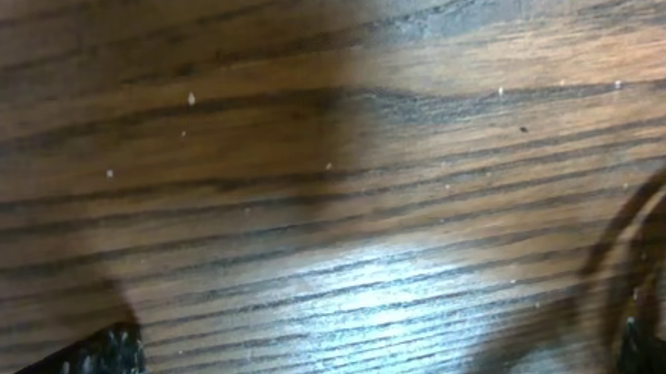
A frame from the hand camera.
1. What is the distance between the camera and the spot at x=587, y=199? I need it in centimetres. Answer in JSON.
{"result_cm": 9.9}
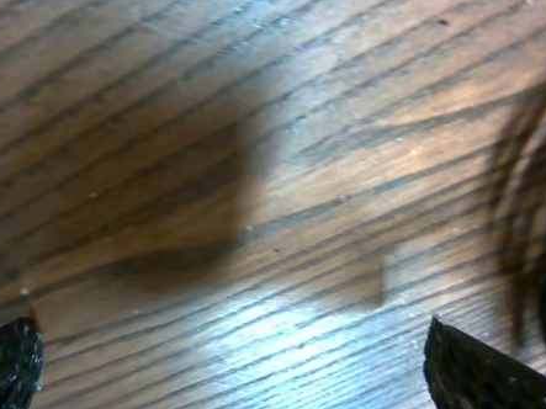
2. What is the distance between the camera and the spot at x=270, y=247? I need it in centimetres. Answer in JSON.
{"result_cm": 10.0}
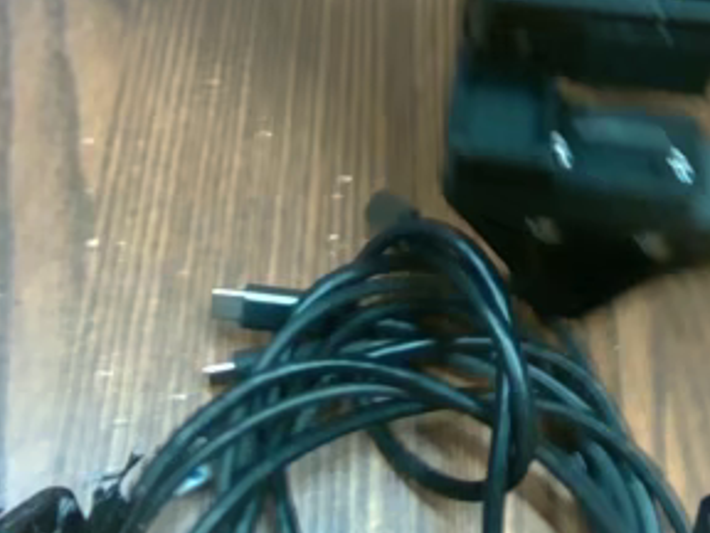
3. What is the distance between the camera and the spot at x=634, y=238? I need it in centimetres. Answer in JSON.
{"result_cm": 16.4}
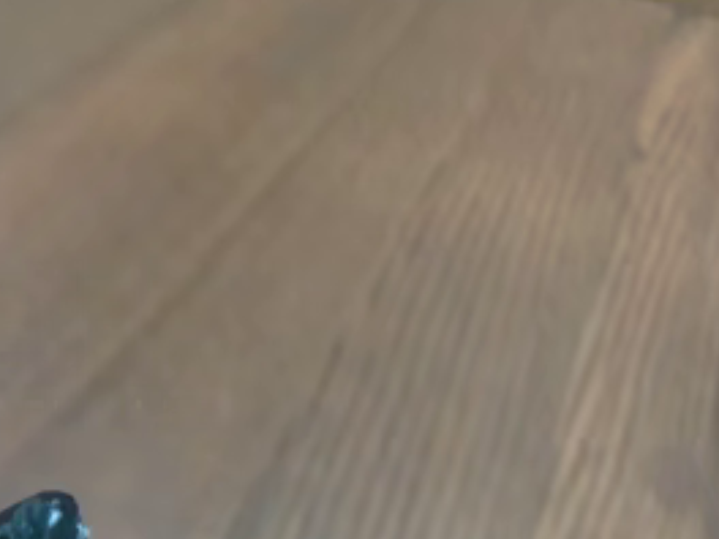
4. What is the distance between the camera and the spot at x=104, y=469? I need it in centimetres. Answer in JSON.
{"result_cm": 40.2}
